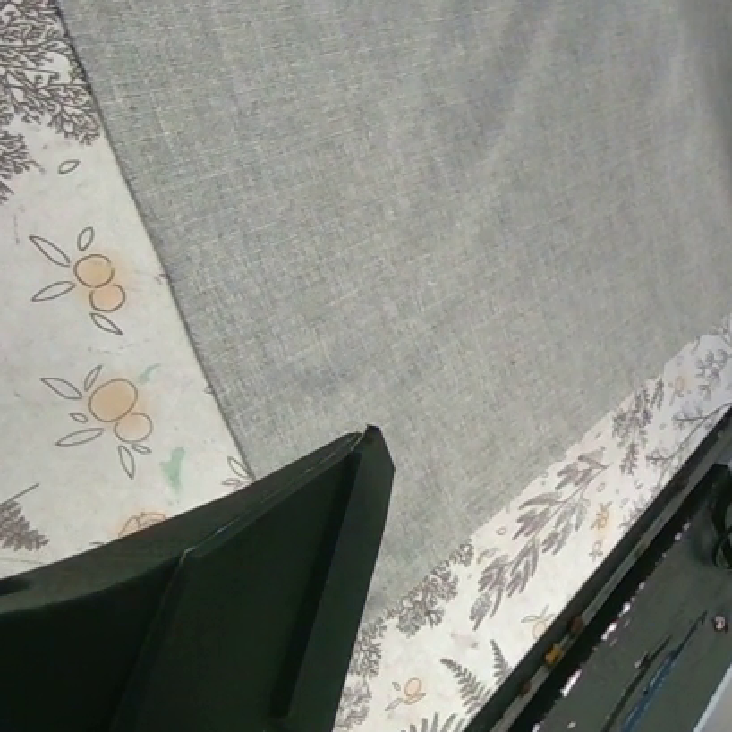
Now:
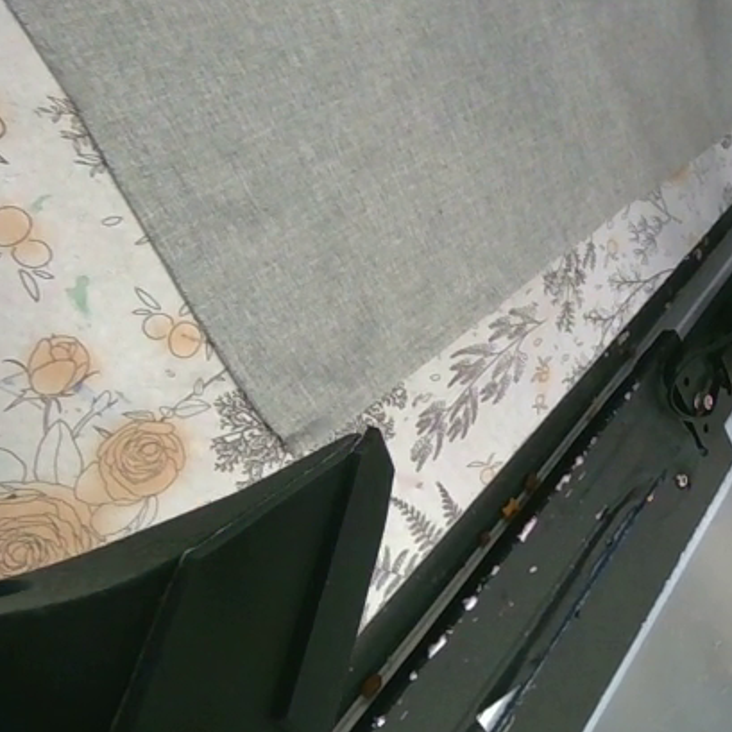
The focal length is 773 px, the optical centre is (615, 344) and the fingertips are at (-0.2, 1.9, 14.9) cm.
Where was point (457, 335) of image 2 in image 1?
[521, 488]
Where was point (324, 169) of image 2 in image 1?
[405, 327]
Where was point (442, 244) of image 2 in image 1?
[511, 396]
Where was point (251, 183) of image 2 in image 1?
[332, 348]
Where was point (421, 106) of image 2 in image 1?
[505, 253]
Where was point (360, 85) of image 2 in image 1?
[451, 235]
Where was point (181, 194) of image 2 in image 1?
[261, 365]
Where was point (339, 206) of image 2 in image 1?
[416, 365]
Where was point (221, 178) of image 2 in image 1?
[302, 344]
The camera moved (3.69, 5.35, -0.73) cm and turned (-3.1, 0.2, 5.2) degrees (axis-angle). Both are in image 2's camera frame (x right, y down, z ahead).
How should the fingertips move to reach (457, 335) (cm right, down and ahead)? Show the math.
Match in image 1: (521, 488)
Lens distortion: small
Corrected for the turn = (521, 488) rotated by (3.1, -0.2, -5.2) degrees = (531, 453)
Shift in y = 453 - 335 = 118 px
Pixels from centre = 453 - 344 = 109 px
Depth = (focal length * move down - pixels from centre * move ahead) / shift = (773 * 5.35 - 109 * (-0.73)) / 118 = (4135.55 - (-79.57)) / 118 = 4215.12 / 118 = 35.7 cm
Right of the camera = (x - centre x) * depth / focal length = (457 - 615) * 35.7 / 773 = -7.3 cm
Down from the camera = (y - centre y) * depth / focal length = (335 - 344) * 35.7 / 773 = -0.4 cm
Offset = (right, down, depth) - fingertips = (-7.3, -0.4, 35.7) - (-0.2, 1.9, 14.9) = (-7.1, -2.3, 20.8) cm
Would closing now pinch that exact spot? no
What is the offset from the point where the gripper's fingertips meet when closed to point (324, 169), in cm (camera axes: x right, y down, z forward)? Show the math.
Match in image 1: (405, 327)
Lens distortion: small
Corrected for the turn = (405, 327) rotated by (3.1, -0.2, -5.2) degrees = (399, 304)
Shift in y = 304 - 169 = 135 px
Pixels from centre = 304 - 344 = -40 px
Depth = (focal length * move down - pixels from centre * move ahead) / shift = (773 * 5.35 - (-40) * (-0.73)) / 135 = (4135.55 - 29.2) / 135 = 4106.35 / 135 = 30.4 cm
Right of the camera = (x - centre x) * depth / focal length = (324 - 615) * 30.4 / 773 = -11.4 cm
Down from the camera = (y - centre y) * depth / focal length = (169 - 344) * 30.4 / 773 = -6.9 cm
Offset = (right, down, depth) - fingertips = (-11.4, -6.9, 30.4) - (-0.2, 1.9, 14.9) = (-11.2, -8.8, 15.5) cm
Would closing now pinch that exact spot? no
